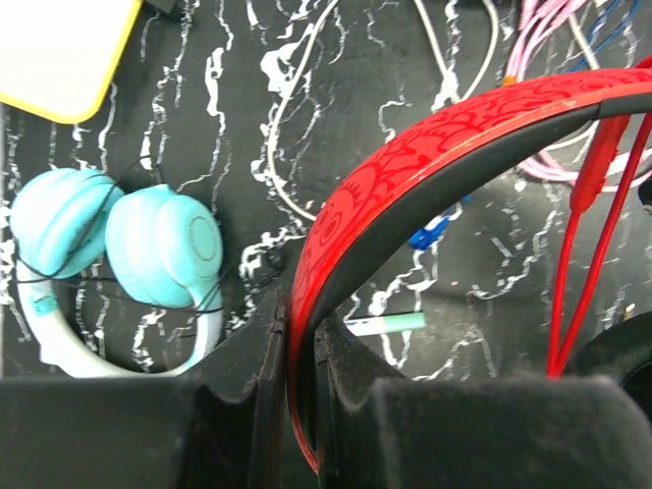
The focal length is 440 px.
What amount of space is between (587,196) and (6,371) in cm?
49.7

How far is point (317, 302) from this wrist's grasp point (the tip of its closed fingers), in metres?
0.04

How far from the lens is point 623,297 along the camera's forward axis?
306 mm

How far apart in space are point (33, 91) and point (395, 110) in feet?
0.87

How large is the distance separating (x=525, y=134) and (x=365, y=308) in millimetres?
258

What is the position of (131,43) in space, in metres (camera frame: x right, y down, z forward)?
(-0.160, -0.166, 0.355)

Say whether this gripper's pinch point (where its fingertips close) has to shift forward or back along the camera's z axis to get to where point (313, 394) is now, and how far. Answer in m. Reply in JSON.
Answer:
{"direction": "back", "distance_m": 0.035}

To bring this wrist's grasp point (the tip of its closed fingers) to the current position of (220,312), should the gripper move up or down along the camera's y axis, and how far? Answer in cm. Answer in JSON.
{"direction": "down", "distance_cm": 3.4}

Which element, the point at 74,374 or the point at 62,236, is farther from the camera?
the point at 74,374

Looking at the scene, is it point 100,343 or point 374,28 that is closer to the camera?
point 374,28

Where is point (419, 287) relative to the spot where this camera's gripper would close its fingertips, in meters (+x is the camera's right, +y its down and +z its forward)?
(0.078, 0.013, 0.182)

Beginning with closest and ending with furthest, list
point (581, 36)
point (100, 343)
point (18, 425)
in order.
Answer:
point (18, 425) < point (581, 36) < point (100, 343)

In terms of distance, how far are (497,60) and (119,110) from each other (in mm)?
297

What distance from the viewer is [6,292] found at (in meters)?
0.40

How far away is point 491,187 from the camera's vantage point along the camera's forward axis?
0.32m

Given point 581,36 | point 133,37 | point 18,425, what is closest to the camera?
point 18,425

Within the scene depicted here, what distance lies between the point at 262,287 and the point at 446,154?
275 millimetres

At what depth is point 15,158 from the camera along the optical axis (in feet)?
1.27

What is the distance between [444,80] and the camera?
0.31 meters

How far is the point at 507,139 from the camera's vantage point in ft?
0.30

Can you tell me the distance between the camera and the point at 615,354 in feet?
0.55

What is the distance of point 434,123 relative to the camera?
10.5 centimetres

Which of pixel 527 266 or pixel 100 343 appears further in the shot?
pixel 100 343

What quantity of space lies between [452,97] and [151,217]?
0.22m

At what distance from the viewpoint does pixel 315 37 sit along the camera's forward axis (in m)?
0.33

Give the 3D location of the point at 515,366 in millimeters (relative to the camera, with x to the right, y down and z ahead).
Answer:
(138, 88, 323)

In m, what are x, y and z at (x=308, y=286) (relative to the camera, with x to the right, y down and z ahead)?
(-0.004, 0.010, 0.106)
